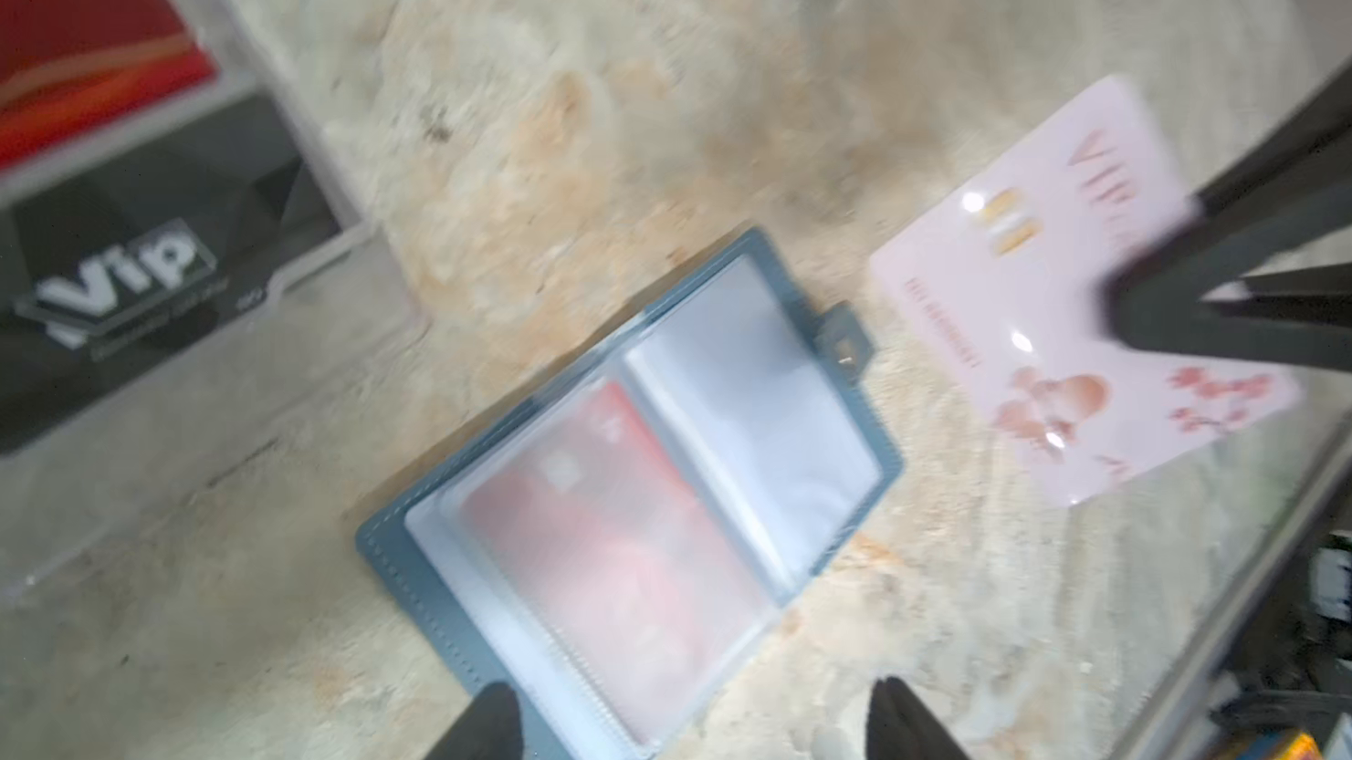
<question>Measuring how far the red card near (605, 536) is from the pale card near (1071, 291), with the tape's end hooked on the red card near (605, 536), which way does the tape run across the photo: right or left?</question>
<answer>Right.</answer>
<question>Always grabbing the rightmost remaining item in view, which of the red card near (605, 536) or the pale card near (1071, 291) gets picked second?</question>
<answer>The red card.</answer>
